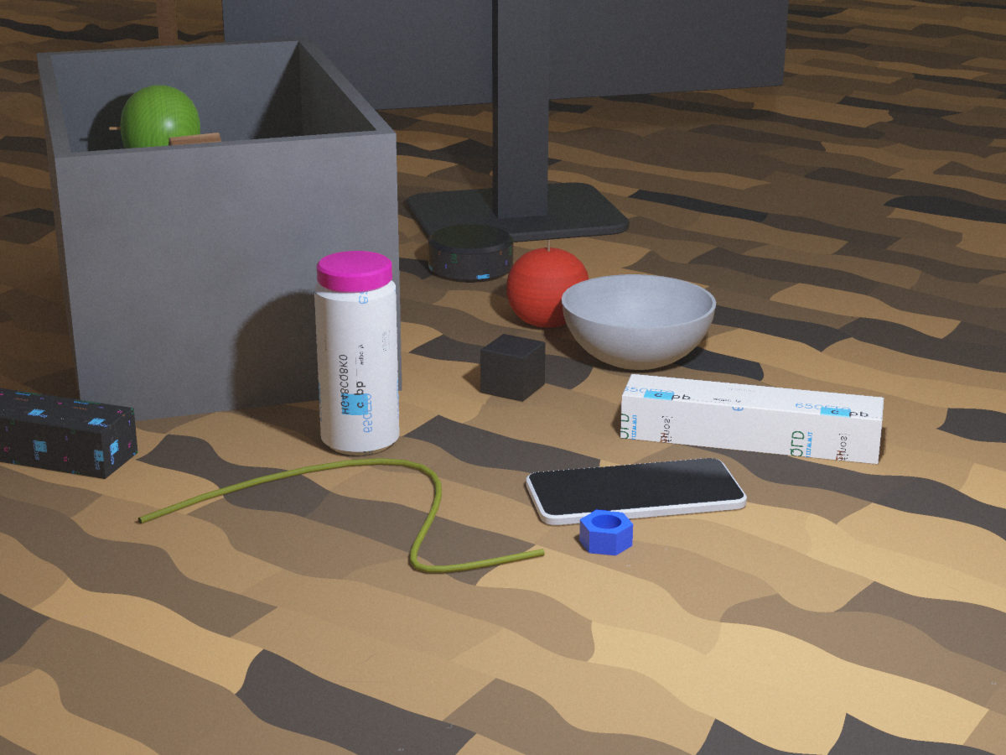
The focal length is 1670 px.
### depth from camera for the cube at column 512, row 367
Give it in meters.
The cube at column 512, row 367 sits about 1.37 m away.

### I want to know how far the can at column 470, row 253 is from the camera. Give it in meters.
1.63 m.

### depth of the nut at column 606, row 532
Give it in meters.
Maybe 1.14 m.

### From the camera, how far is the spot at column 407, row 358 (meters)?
The camera is 1.46 m from the spot at column 407, row 358.

